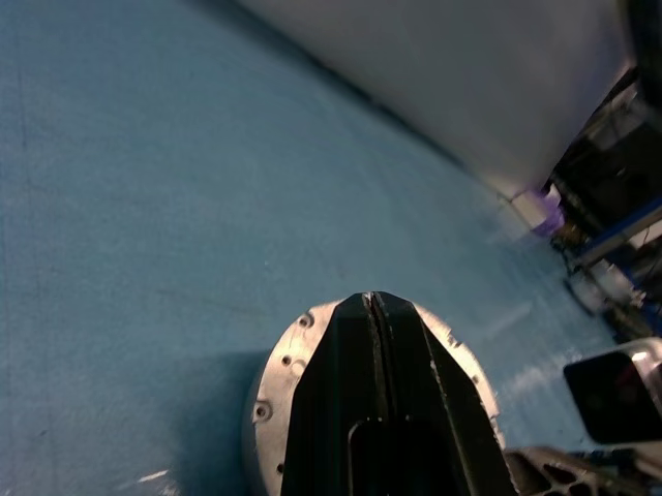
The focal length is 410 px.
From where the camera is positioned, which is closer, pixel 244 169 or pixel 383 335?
pixel 383 335

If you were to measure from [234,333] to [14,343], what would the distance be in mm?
73

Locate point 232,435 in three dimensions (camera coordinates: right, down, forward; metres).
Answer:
(-0.036, 0.066, 0.143)

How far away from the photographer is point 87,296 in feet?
0.46

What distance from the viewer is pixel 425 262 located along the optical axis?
33.6 centimetres

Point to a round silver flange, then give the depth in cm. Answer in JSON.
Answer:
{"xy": [277, 377], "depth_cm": 13.4}

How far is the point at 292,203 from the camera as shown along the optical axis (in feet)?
0.82

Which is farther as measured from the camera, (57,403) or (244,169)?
(244,169)

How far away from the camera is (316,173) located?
29.0cm

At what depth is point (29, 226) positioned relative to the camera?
14.0 cm

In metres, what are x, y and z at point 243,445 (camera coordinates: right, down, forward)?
(-0.031, 0.067, 0.139)

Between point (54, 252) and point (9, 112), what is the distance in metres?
0.07

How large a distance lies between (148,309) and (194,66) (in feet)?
0.61

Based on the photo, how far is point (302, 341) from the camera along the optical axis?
0.474 feet

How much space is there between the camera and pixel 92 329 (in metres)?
0.13

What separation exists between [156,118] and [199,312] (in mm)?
115

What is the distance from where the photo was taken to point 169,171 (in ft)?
0.65

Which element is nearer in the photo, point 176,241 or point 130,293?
point 130,293
